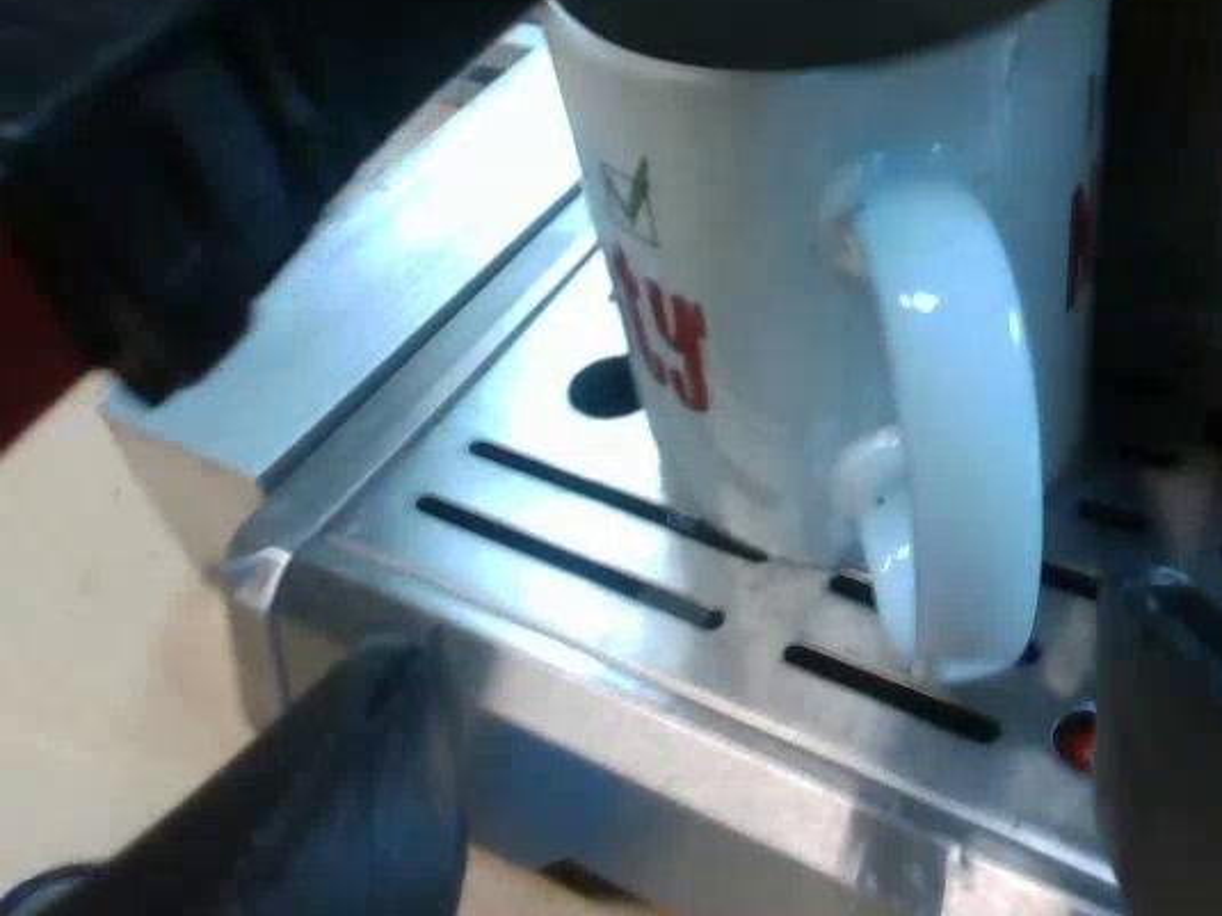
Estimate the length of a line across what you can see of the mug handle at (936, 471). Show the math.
Real size: about 6.4 cm
Opposite edges: (936, 177), (936, 677)
Size in pixels = 677 - 177 = 500 px
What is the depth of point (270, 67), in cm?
10.1
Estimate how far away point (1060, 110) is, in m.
0.19
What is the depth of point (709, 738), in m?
0.21
